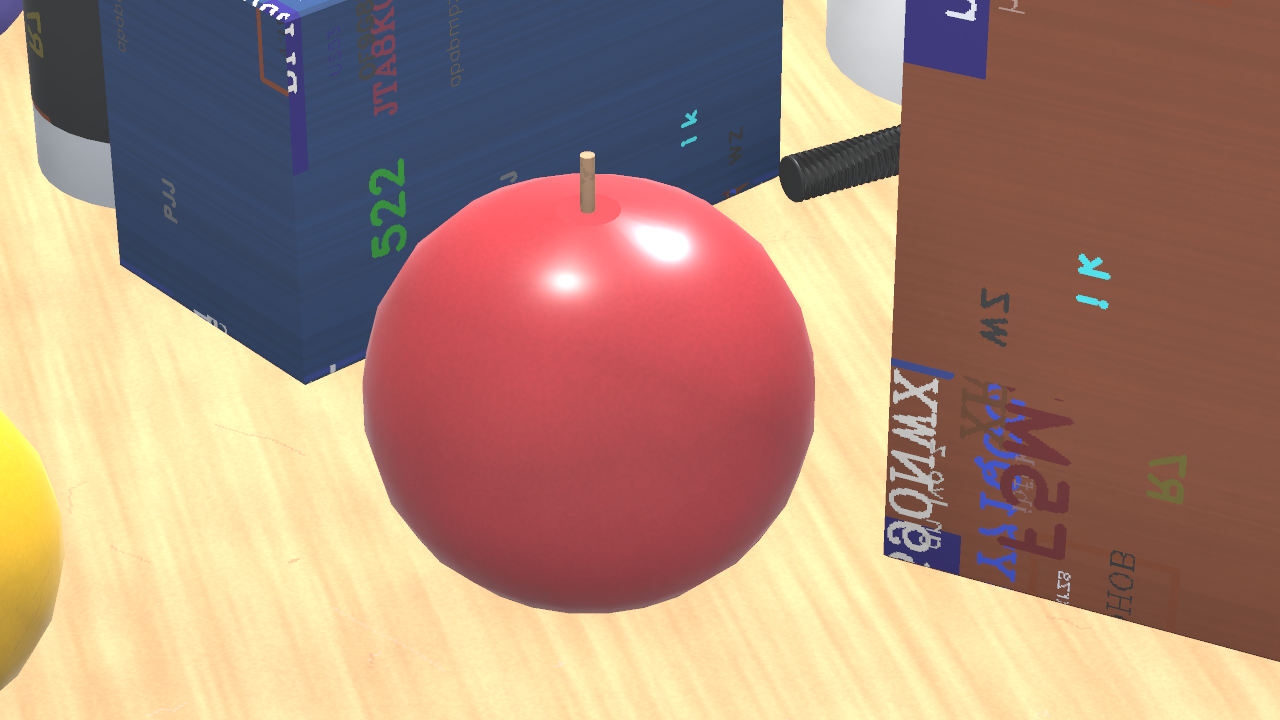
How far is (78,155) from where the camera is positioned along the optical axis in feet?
2.50

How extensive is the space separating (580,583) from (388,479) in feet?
0.12

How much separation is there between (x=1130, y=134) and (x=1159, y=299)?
2.9 centimetres

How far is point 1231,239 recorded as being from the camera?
23.55 inches

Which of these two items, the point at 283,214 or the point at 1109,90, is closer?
the point at 1109,90

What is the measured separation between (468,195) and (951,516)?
0.12m

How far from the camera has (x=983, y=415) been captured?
0.64 meters

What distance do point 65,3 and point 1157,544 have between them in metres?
0.25

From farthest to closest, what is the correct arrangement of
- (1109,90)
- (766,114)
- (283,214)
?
1. (766,114)
2. (283,214)
3. (1109,90)

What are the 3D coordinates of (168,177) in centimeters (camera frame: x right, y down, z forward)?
(-8.9, -3.5, 71.8)

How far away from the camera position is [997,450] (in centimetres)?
63.8

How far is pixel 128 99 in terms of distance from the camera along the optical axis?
0.72 meters

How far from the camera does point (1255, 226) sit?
59.5 cm

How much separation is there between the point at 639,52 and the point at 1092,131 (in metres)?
0.15

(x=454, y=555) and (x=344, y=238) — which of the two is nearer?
(x=454, y=555)

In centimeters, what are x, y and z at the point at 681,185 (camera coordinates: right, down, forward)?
(0.8, -3.5, 75.7)

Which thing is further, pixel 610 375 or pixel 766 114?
pixel 766 114

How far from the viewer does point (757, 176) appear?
0.77 m

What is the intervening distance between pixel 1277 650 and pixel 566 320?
13.3cm

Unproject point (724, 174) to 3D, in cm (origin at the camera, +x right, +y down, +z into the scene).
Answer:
(1.7, -3.7, 76.4)

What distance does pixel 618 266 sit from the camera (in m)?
0.61

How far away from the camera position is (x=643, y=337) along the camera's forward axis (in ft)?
1.99

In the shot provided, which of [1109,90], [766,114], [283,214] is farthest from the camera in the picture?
[766,114]
